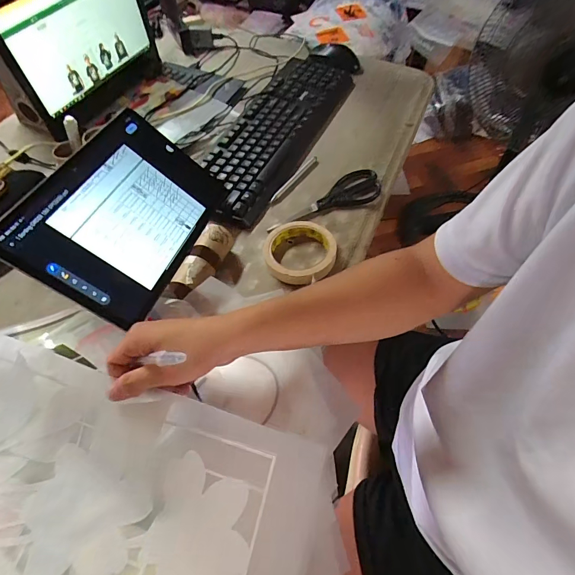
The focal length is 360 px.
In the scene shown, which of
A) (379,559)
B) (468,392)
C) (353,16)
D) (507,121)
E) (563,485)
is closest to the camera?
(563,485)

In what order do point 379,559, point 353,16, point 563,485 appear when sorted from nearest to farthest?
point 563,485
point 379,559
point 353,16

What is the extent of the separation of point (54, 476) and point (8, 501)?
0.044 m

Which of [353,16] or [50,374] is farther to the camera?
[353,16]

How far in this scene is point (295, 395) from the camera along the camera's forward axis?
0.388 meters

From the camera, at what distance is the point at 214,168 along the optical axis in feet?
1.887

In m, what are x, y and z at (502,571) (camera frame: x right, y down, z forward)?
(0.176, 0.232, 0.296)

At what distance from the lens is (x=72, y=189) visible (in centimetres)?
40.2

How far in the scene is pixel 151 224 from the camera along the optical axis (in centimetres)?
45.0

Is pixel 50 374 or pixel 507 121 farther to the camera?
pixel 507 121

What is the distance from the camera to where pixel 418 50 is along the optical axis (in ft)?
6.111

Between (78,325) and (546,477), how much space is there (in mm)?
474

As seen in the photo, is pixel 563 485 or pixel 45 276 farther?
pixel 45 276

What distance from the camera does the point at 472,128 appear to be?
1.844m

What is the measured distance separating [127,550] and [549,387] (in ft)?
1.171

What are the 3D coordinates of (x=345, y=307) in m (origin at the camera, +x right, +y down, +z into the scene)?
(0.057, 0.020, 0.358)

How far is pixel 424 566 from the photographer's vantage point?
0.498 metres

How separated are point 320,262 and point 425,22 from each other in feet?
6.929

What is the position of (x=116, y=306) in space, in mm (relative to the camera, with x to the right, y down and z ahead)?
(-189, 21, 401)

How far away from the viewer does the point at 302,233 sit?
1.700 feet

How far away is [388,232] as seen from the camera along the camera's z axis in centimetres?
151.0

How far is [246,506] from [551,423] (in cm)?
23.9

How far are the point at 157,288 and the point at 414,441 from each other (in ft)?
1.236
